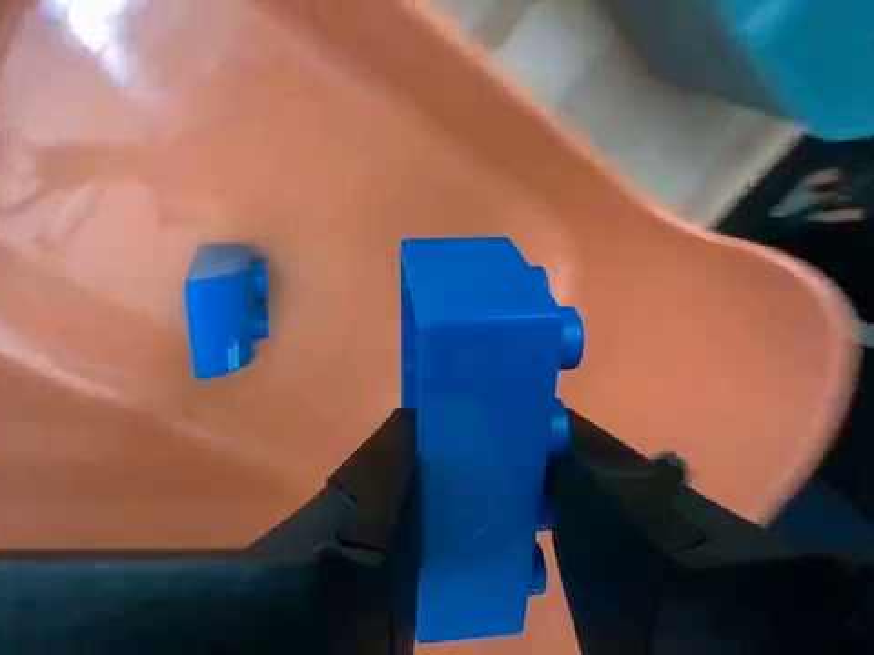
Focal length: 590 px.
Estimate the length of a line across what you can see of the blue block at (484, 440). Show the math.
Physical size ≈ 2.2 cm
Edge pixels: (417, 440), (565, 440)
Apparent size = 565 - 417 = 148 px
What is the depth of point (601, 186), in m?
0.176
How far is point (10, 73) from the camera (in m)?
0.182
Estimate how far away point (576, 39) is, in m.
0.223
